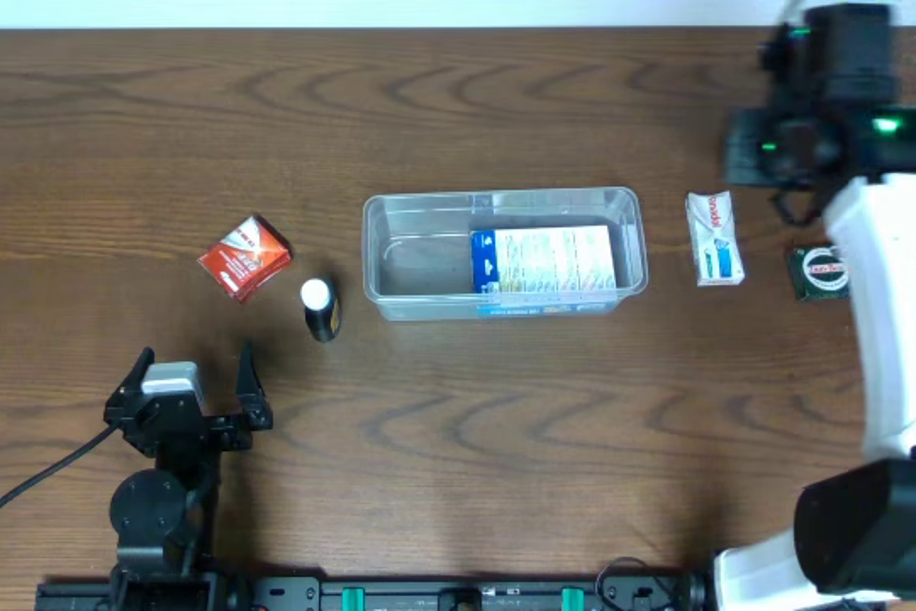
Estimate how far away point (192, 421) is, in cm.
69.5
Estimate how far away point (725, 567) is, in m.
0.67
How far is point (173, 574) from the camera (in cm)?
62.3
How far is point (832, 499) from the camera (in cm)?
46.3
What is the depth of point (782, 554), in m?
0.57
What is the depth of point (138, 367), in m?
0.73
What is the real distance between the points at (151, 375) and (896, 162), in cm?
64.2
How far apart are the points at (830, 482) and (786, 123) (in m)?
0.30
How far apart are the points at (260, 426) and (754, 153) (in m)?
0.51
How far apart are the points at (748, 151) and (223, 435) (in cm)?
52.8
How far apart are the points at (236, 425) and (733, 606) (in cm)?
45.2
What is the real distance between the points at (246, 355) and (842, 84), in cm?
53.7
